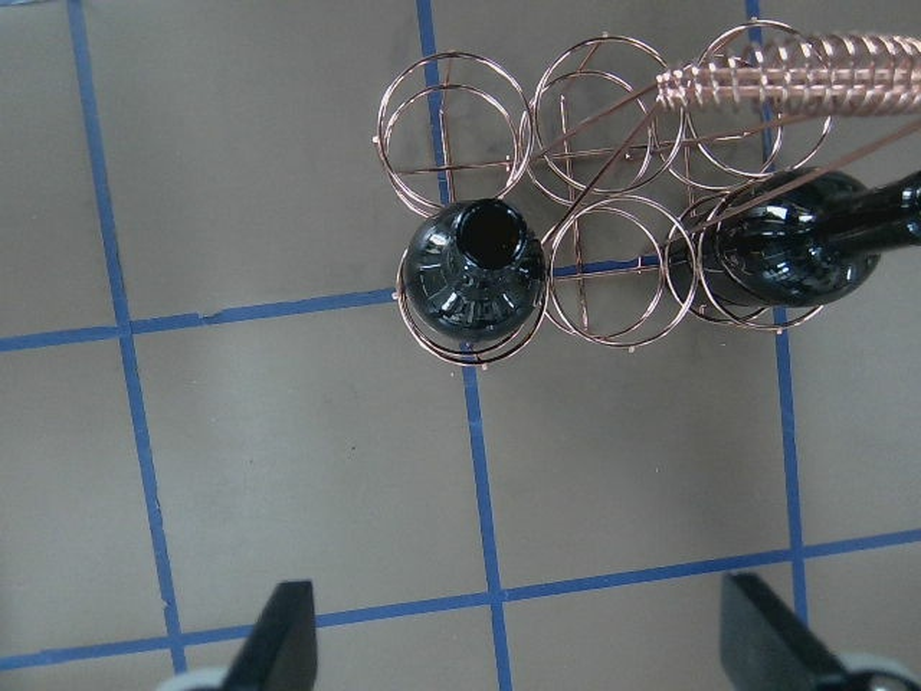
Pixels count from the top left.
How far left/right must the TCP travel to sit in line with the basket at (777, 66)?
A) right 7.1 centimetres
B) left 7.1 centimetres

A

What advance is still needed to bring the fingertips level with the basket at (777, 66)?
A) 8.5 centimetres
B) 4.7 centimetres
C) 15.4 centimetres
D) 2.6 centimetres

D

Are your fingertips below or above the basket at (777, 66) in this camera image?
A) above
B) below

B

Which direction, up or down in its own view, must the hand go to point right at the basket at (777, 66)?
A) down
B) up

B

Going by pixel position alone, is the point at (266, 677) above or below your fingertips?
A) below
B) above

A

